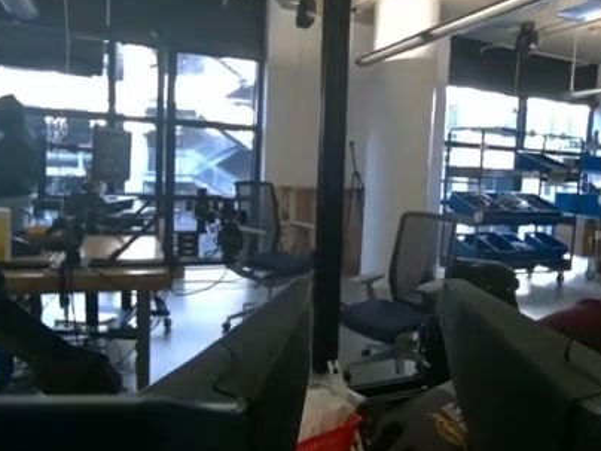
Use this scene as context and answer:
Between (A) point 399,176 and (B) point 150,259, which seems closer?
(B) point 150,259

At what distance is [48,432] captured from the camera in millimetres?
36

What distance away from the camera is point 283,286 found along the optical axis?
3.297 metres

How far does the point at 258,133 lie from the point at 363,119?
101.6 centimetres

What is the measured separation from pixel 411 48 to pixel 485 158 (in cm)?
143.9

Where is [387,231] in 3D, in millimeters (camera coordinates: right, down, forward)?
(775, 51, 4216)

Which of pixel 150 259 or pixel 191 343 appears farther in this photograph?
pixel 191 343

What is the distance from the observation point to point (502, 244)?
4105 mm

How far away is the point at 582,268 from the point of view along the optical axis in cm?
468.8

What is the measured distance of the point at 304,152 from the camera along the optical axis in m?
4.614

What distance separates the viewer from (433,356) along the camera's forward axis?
0.883 metres

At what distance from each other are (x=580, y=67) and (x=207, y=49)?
13.263 ft

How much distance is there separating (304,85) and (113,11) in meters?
1.776

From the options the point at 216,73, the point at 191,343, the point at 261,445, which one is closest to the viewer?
the point at 261,445

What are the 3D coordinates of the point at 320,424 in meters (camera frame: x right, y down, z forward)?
(0.030, 0.285, 0.693)

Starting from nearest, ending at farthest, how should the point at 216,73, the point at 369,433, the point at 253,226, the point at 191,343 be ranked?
the point at 369,433, the point at 191,343, the point at 253,226, the point at 216,73

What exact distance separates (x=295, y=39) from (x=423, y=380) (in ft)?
13.915

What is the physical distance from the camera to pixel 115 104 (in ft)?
14.004

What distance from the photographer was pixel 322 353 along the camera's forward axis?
78.0cm

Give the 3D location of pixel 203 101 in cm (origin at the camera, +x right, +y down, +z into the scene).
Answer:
(-88.8, -114.2, 452.3)

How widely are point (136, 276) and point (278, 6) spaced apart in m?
3.595

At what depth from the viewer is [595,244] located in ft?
15.200

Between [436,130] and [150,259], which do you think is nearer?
[150,259]
